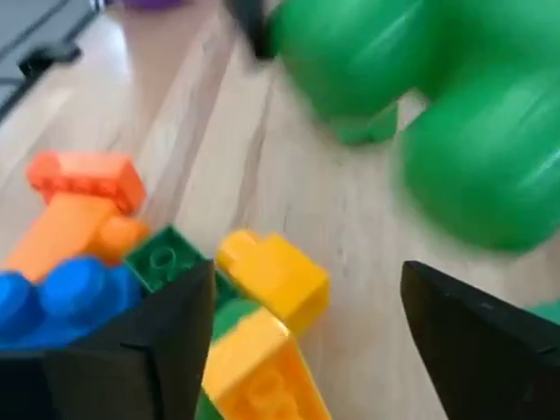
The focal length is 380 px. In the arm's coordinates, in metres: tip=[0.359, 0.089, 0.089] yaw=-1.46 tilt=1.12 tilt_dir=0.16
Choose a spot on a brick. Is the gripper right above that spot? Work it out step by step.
Brick: pixel (485, 105)
Spot straight below the gripper: (313, 276)
Gap right in the image ≈ 0.026 m
Gap up in the image ≈ -0.014 m, ignoring height (the point only appears above the landing spot because of the viewpoint)
Image right, in the arm's axes = (cos(yaw), sin(yaw)) = (cos(-1.46), sin(-1.46)) = (0.111, -0.994)
Image up, in the arm's axes = (-sin(yaw), cos(yaw)) = (0.994, 0.111)
Move = gap right × image right + gap up × image up = 0.026 × (0.111, -0.994) + (-0.014) × (0.994, 0.111) = (-0.011, -0.027) m
New position = tip + move = (0.359, 0.089) + (-0.011, -0.027) = (0.348, 0.062) m
Distance to move = √((-0.011)² + (-0.027)²) = 0.029 m
Lined up (within 0.02 m)? 0.029 ≥ 0.02, so no
